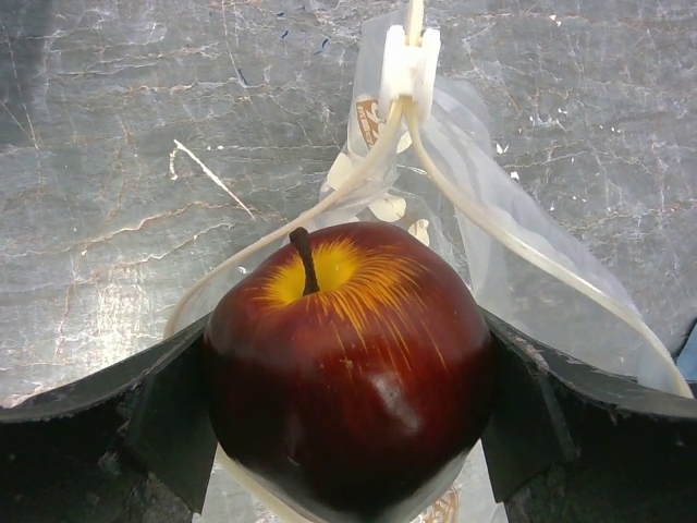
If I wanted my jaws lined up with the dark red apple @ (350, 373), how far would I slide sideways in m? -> Right by 0.001 m
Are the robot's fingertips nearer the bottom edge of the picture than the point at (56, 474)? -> No
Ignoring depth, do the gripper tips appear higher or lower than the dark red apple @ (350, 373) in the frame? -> Higher
